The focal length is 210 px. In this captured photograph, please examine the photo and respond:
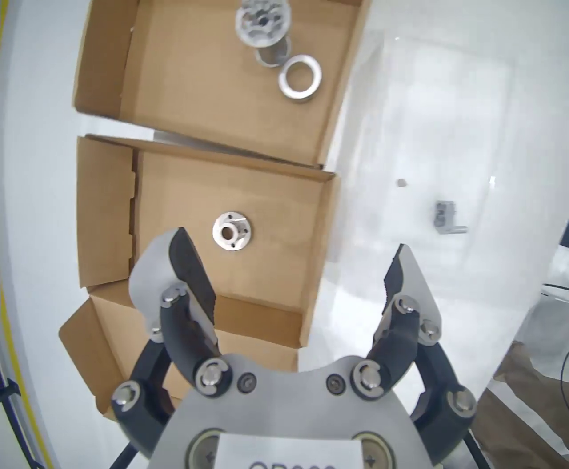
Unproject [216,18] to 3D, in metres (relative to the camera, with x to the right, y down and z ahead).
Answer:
(-0.081, -0.276, 0.250)

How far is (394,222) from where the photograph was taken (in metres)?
0.280

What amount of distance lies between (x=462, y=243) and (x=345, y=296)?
0.173 m

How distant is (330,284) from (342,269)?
0.088 ft

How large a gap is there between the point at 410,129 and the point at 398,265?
0.756 feet

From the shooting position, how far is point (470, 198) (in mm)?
263

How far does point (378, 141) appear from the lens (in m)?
0.262

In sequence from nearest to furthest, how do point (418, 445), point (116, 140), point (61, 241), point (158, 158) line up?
point (418, 445) → point (116, 140) → point (158, 158) → point (61, 241)

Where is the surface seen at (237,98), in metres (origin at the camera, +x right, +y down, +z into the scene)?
(-0.055, -0.178, 0.270)

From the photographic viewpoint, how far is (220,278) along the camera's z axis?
320 millimetres

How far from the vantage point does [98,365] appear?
321 mm

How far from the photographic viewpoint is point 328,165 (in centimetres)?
27.4

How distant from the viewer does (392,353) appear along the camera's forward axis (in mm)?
70

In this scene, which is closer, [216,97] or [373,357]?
[373,357]

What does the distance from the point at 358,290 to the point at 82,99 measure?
433 millimetres

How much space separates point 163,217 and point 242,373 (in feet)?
0.987

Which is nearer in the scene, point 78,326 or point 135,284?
point 135,284

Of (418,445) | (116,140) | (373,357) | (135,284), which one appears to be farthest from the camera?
(116,140)

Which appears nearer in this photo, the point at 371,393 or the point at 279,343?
the point at 371,393

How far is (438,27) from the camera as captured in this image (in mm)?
226

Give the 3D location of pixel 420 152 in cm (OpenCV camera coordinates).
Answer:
(17.5, -10.5, 25.9)

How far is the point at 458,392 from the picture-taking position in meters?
0.065

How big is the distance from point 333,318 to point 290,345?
9.0 cm
